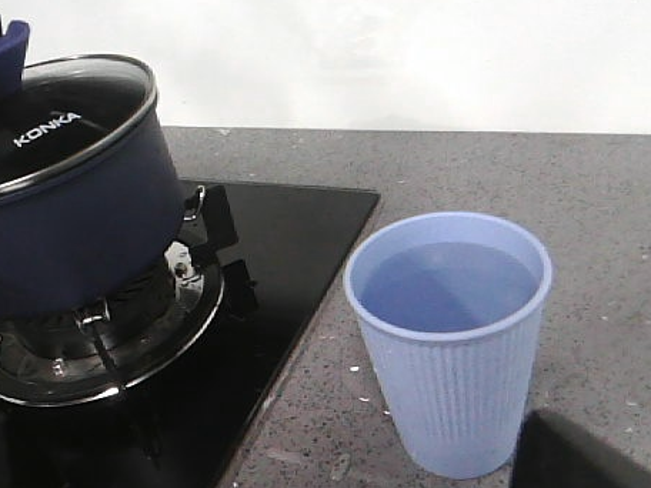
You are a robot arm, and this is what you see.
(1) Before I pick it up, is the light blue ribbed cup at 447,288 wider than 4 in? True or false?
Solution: False
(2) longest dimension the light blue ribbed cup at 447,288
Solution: 11.9 cm
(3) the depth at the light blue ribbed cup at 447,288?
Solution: 33.5 cm
